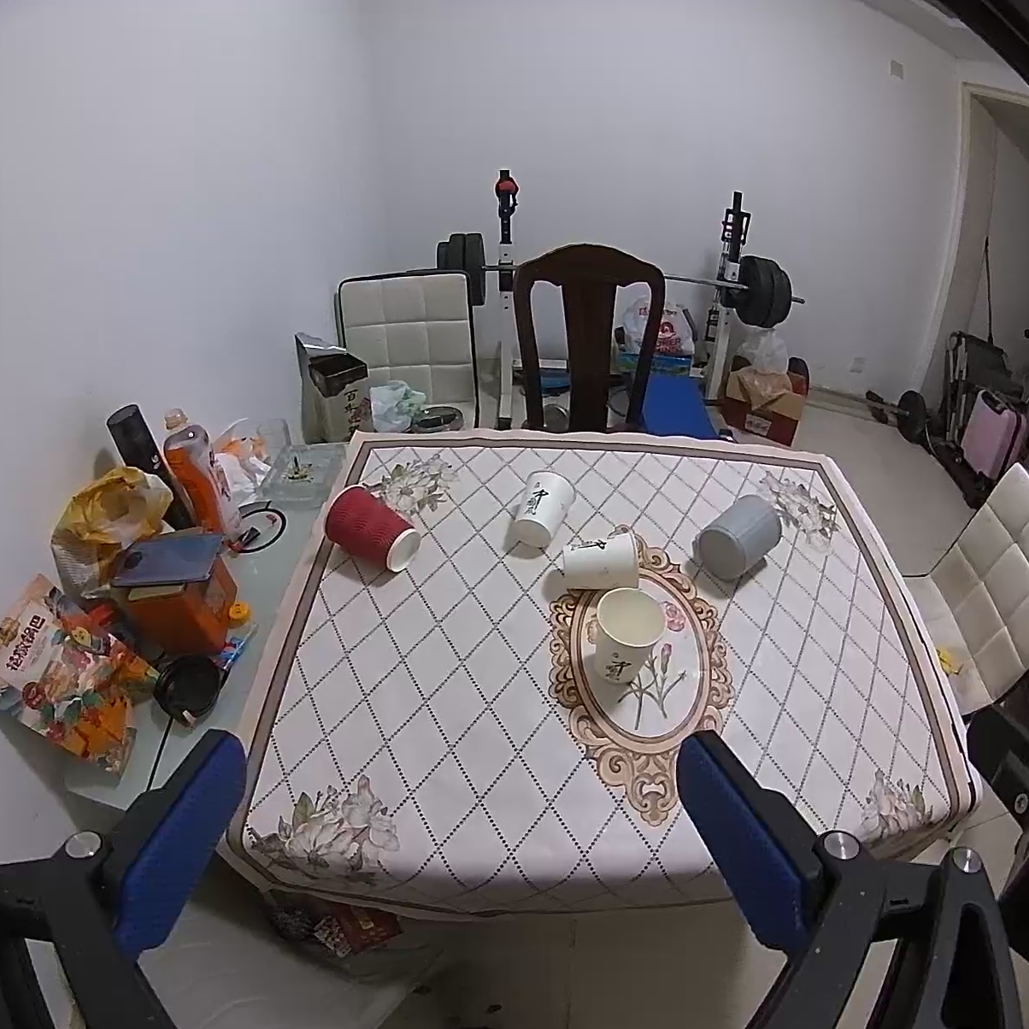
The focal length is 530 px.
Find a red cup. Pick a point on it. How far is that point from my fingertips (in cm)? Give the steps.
Where the fingertips would meet: at (455, 714), depth ≈ 13.1 cm
Red cup: at (371, 526), depth ≈ 65.7 cm
Ahead = object depth - fingertip depth = 65.7 - 13.1 = 52.6 cm
Right of the fingertips ≈ -10.7 cm
Down from the fingertips ≈ -10.0 cm
Total distance = √(ahead² + right² + down²) = √(52.6² + (-10.7)² + (-10.0)²) = 54.6 cm
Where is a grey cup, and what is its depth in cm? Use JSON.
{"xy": [738, 538], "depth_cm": 58.5}
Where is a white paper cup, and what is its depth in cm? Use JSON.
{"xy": [626, 633], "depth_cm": 49.3}
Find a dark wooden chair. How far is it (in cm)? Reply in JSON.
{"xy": [587, 334], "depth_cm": 129.9}
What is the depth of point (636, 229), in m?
1.884
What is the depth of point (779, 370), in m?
1.905
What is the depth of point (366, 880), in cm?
45.4
